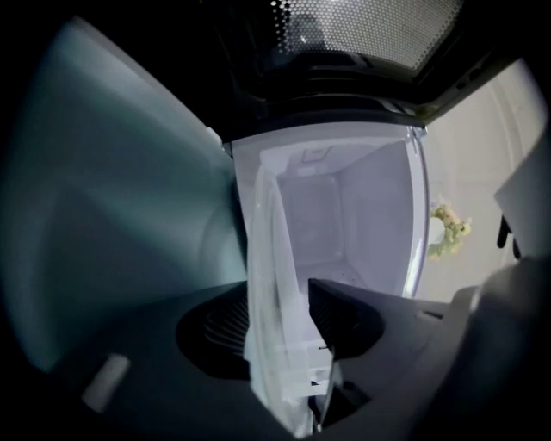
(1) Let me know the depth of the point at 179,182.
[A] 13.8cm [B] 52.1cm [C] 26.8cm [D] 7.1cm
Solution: D
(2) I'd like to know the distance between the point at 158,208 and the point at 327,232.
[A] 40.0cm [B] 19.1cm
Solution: A
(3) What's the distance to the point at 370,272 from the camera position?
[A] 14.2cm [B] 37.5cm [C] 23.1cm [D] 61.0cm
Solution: C
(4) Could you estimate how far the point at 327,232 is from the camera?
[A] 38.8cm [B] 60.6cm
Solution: A
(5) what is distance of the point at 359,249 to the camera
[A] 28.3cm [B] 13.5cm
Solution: A
